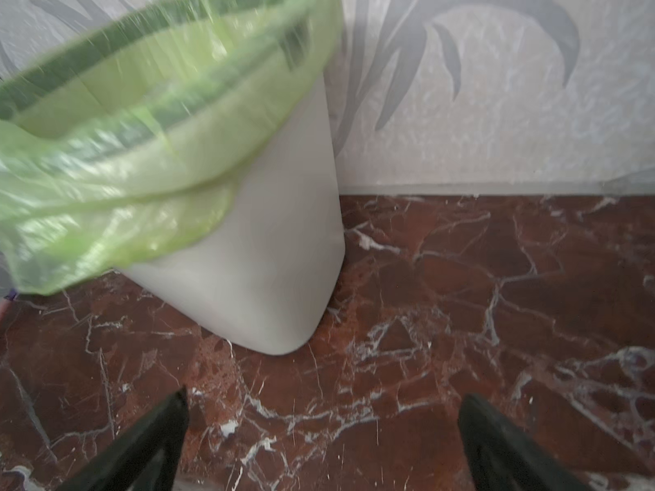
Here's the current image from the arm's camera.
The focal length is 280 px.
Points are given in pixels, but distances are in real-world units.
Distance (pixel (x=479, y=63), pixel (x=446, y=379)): 0.36 meters
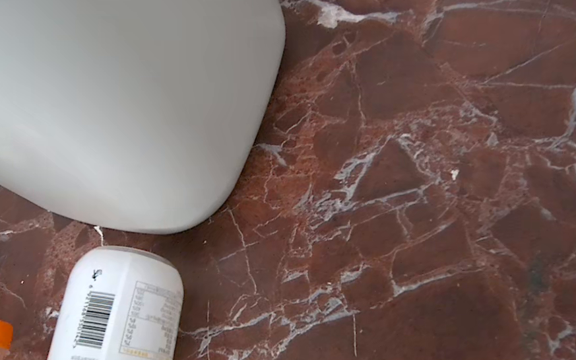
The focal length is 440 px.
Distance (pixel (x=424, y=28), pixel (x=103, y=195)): 0.24 meters
